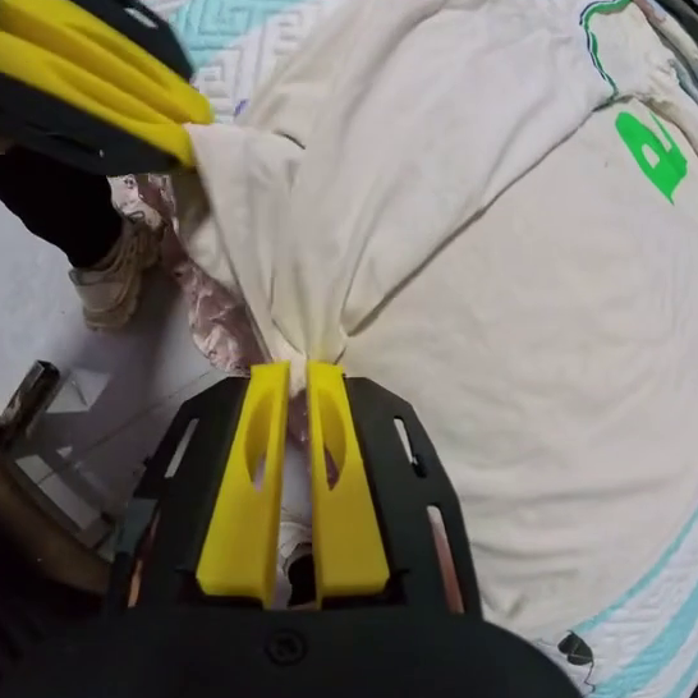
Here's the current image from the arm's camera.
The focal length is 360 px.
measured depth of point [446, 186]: 0.151m.
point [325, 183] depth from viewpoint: 0.156m.
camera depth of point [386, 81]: 0.147m.
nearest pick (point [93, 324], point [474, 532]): Point [474, 532].
